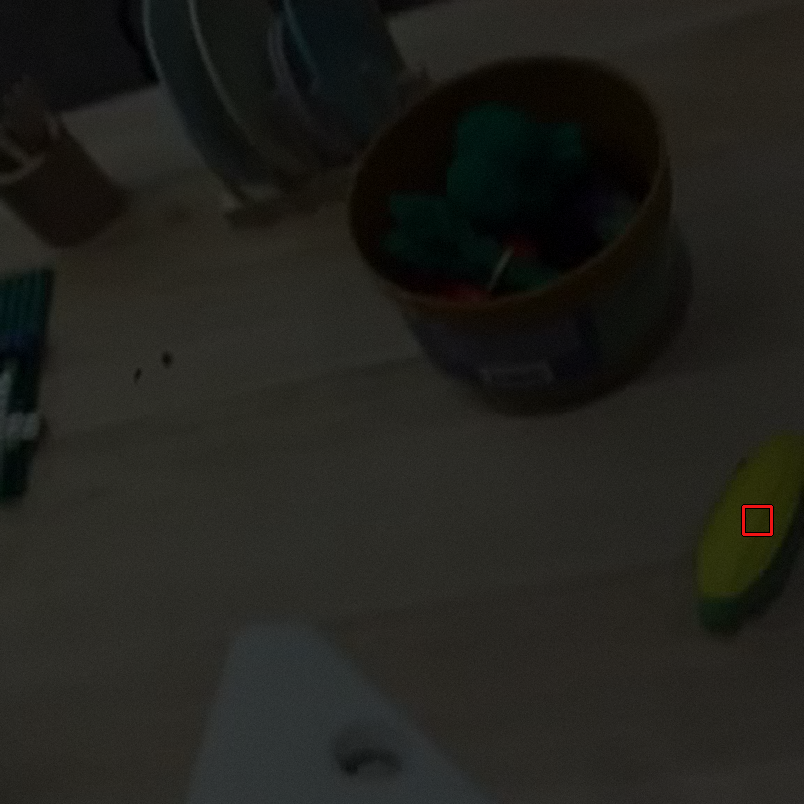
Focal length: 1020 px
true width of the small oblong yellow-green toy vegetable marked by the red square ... 36 millimeters
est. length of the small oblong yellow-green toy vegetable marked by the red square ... 90 millimeters
